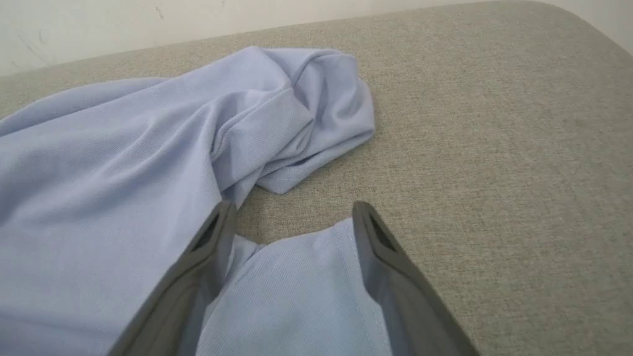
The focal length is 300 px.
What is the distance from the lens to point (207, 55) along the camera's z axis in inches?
13.23

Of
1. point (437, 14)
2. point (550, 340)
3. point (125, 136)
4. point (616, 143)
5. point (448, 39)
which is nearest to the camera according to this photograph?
point (550, 340)

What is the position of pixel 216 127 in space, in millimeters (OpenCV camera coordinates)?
(-61, -31, 181)

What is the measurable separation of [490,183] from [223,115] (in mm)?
173

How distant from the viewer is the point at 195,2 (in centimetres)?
45.4

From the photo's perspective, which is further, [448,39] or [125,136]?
[448,39]

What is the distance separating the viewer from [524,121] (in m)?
0.232

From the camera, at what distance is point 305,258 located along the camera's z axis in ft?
0.526

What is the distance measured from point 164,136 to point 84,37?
0.477 m

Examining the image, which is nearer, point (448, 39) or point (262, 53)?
point (262, 53)

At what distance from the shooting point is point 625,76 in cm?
27.1

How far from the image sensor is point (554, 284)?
16.4 cm

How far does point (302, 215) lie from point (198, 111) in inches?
3.54

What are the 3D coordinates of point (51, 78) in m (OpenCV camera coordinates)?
(-0.329, -0.123, 0.345)

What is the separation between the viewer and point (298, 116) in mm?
184

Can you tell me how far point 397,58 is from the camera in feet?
0.965

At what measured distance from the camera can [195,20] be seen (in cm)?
47.7

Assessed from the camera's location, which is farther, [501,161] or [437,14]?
[437,14]

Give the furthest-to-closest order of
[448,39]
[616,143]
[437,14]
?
1. [437,14]
2. [448,39]
3. [616,143]

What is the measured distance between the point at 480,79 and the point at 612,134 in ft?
0.328

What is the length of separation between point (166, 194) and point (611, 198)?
26.6cm

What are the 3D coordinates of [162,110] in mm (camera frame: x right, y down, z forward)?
(-106, -47, 201)

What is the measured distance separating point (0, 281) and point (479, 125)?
1.055ft
